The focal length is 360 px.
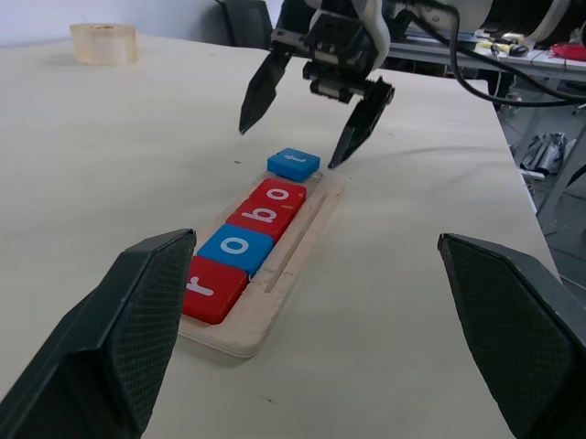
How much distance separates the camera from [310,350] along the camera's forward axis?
16.7 centimetres

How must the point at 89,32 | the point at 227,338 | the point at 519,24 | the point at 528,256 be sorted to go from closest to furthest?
1. the point at 528,256
2. the point at 227,338
3. the point at 519,24
4. the point at 89,32

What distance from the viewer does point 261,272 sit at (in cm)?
19.1

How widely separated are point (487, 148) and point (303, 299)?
33.4 centimetres

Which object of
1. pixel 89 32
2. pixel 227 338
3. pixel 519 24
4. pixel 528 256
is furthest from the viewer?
pixel 89 32

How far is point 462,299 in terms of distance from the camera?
9.0 centimetres

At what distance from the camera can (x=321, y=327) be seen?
17.8cm

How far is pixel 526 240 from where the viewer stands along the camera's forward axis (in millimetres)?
262

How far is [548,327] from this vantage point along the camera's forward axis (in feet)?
0.200

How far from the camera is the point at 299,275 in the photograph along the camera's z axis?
20.9 centimetres

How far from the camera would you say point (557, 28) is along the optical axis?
0.885 feet

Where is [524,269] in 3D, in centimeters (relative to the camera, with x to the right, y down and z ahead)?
(4.6, 0.9, 7.1)

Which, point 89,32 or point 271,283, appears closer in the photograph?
point 271,283

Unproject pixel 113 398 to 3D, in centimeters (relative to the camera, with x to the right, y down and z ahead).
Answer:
(-3.1, 3.0, 6.1)

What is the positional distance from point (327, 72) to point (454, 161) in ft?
0.579

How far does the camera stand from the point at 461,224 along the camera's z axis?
0.887 ft

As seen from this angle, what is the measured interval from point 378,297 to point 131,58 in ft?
2.022

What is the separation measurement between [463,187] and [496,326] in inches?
10.95

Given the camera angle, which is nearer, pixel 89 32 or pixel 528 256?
pixel 528 256

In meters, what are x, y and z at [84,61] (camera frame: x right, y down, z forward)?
(-0.350, -0.270, 0.593)

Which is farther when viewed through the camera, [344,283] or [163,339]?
[344,283]

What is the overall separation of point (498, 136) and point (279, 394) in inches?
17.45

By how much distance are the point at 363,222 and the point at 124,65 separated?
21.66 inches
